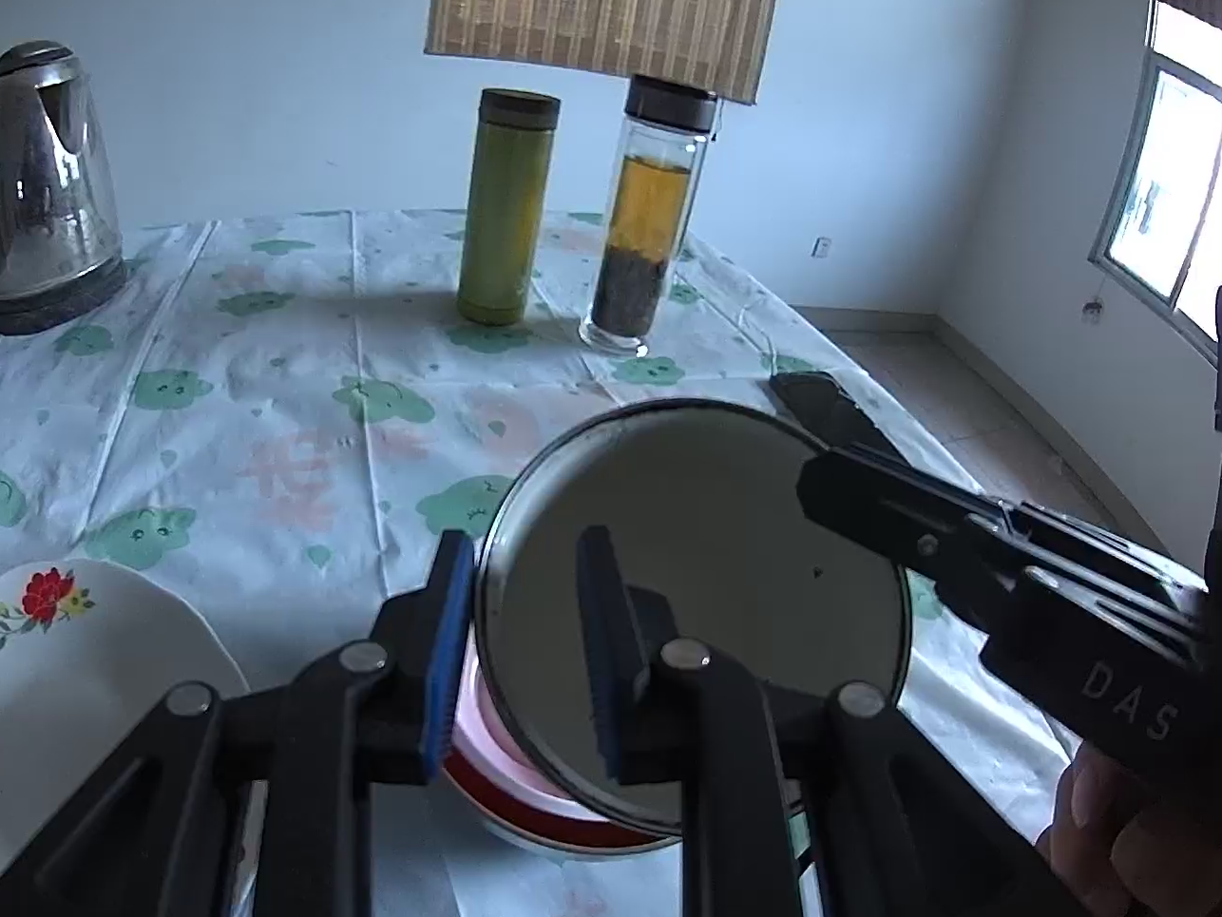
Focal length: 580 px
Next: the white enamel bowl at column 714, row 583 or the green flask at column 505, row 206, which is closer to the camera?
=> white enamel bowl
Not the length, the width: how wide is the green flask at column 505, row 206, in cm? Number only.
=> 5.8
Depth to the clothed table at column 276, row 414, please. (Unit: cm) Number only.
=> 34.6
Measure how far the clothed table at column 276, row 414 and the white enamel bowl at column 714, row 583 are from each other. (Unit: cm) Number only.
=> 29.3
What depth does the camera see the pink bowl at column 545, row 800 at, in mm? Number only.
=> 139
